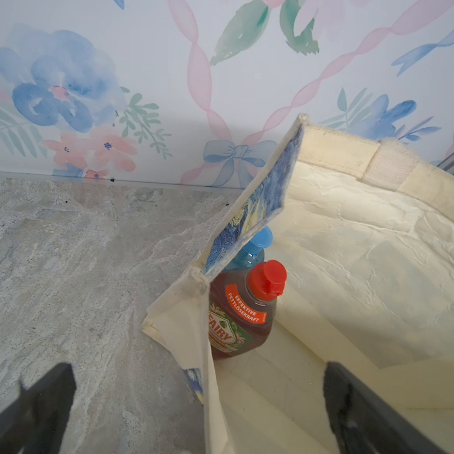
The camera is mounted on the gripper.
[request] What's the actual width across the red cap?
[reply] about 1.3 inches
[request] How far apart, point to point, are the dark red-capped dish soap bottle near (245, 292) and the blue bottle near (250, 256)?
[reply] about 2.7 inches
